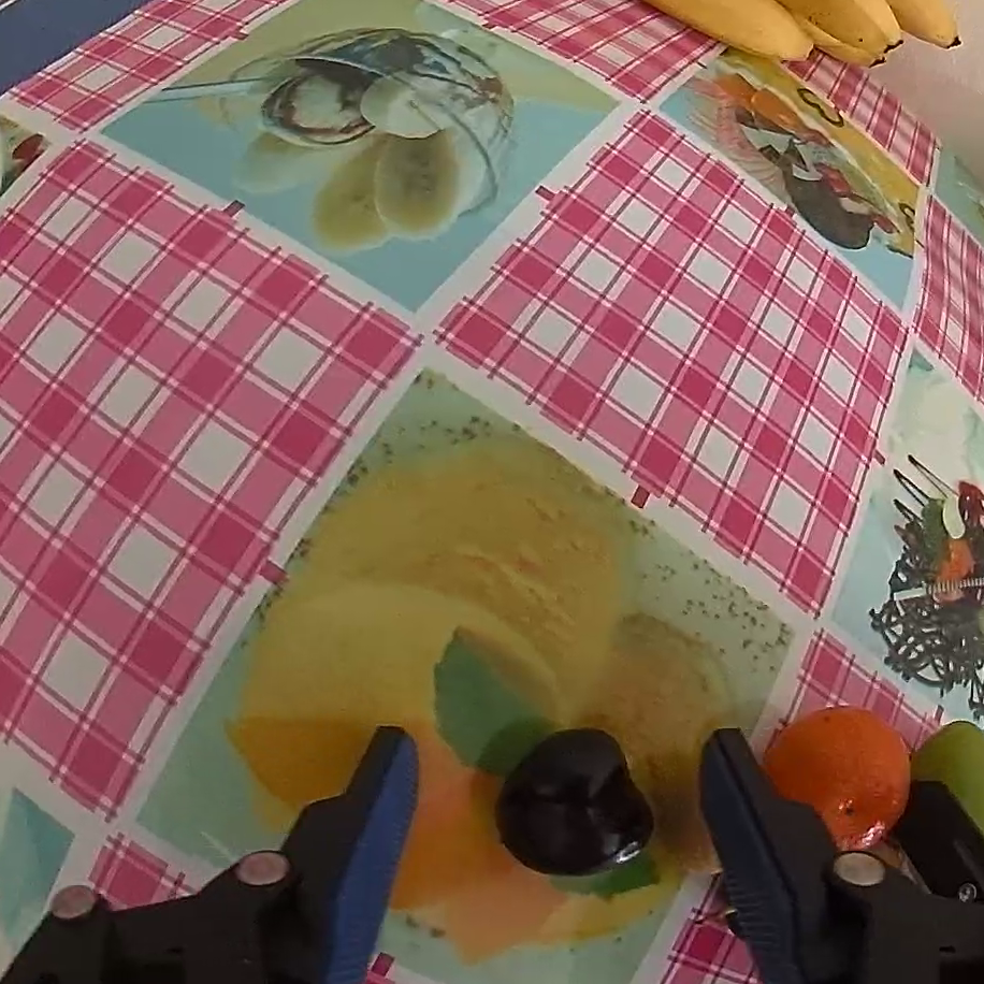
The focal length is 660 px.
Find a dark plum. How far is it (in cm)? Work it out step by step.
Location: (574, 815)
Opposite edges: (501, 842), (632, 776)
Size in the image = √((632 - 501)² + (842 - 776)²) = 147 px
True size ≈ 2.8 cm
Depth = focal length × true size / size in the image = 660 × 2.8 / 147 = 12.6 cm
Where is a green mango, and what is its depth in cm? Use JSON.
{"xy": [974, 786], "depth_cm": 14.6}
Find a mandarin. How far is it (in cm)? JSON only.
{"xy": [841, 778], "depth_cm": 13.1}
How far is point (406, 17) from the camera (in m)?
0.158
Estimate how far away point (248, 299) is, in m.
0.129
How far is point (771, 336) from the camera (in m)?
0.180
